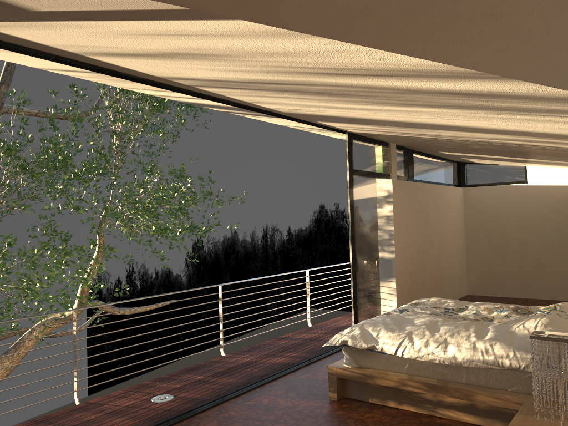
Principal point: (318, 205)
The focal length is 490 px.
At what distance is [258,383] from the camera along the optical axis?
4.40 m

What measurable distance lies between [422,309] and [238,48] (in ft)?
10.1

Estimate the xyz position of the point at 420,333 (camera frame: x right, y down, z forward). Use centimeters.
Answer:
(77, 96, 370)

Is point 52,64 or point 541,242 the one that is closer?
point 52,64

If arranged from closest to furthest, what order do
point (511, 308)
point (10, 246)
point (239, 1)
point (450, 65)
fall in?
point (239, 1)
point (450, 65)
point (511, 308)
point (10, 246)

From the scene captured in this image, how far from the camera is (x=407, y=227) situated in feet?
22.9

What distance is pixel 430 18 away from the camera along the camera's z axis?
1.86 m

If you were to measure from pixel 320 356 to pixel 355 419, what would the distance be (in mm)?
1621

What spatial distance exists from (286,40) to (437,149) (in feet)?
16.9

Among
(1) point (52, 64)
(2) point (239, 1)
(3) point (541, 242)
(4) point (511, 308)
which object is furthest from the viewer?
(3) point (541, 242)

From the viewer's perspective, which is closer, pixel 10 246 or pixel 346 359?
pixel 346 359

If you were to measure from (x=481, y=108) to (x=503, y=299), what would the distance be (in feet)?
19.5

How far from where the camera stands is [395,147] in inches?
266

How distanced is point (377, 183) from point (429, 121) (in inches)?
86.9

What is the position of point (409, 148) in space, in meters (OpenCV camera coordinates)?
(1.35, -0.85, 7.27)

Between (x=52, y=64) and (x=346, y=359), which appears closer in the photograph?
(x=52, y=64)

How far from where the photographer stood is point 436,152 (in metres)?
7.47

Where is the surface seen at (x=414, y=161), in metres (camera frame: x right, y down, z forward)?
(1.48, -0.67, 7.52)

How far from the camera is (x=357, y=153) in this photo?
595 cm

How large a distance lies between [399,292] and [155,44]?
5.04 metres

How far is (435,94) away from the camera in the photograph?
2989 mm

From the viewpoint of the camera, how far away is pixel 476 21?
6.14 ft

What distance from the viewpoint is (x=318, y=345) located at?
5658mm
